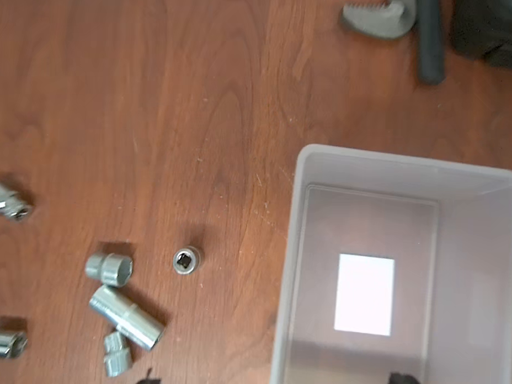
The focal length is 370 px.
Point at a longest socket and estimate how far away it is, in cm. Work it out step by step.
Pixel: (111, 304)
Endpoints: (95, 291), (156, 341)
Apparent span = √((156 - 95)² + (341 - 291)²) = 79 px
Real span ≈ 5.0 cm
Depth = focal length · real span / apparent span = 370 · 5.0 / 79 = 23.4 cm
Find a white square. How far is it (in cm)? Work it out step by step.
Pixel: (361, 311)
Endpoints: (336, 292), (392, 296)
Apparent span = √((392 - 336)² + (296 - 292)²) = 56 px
Real span ≈ 3.7 cm
Depth = focal length · real span / apparent span = 370 · 3.7 / 56 = 24.4 cm
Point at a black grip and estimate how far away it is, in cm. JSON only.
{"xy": [431, 26], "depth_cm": 26.0}
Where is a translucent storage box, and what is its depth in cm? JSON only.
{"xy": [401, 274], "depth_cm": 24.8}
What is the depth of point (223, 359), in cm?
24.5
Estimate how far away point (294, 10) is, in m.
0.277
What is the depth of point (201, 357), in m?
0.246
